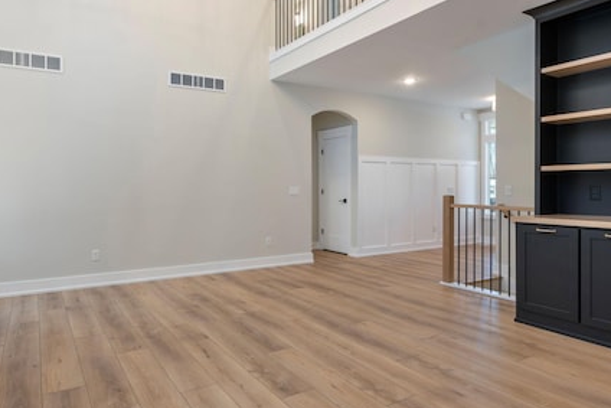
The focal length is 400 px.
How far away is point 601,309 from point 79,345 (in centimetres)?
370

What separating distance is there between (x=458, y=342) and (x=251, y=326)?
1.54 meters

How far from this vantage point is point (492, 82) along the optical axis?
20.3ft

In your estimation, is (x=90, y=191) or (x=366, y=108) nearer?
(x=90, y=191)

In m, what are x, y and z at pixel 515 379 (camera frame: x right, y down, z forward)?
(1.18, 1.00, 2.46)

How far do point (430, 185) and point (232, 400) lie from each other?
6.33 metres

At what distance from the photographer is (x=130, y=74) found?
15.0 ft

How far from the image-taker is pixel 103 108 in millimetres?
4419

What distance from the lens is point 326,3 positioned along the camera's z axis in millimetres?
6250

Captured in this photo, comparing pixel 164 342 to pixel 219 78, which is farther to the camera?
pixel 219 78

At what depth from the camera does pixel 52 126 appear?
13.6ft

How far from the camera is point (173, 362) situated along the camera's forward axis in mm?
2533

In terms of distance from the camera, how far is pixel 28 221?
4046 millimetres

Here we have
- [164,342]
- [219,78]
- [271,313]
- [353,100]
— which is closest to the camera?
[164,342]

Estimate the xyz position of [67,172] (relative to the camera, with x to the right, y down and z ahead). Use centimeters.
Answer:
(-266, -35, 424)

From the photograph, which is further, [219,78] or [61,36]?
[219,78]

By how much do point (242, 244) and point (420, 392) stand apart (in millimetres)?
3610

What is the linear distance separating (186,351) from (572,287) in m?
2.86

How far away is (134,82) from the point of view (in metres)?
4.61

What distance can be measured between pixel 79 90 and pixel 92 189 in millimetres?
1127

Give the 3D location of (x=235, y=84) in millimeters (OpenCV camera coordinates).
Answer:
(-969, -1636, 5379)

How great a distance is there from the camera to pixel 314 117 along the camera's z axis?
7396 millimetres

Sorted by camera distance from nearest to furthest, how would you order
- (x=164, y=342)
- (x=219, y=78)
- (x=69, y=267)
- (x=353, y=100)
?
(x=164, y=342) → (x=69, y=267) → (x=219, y=78) → (x=353, y=100)
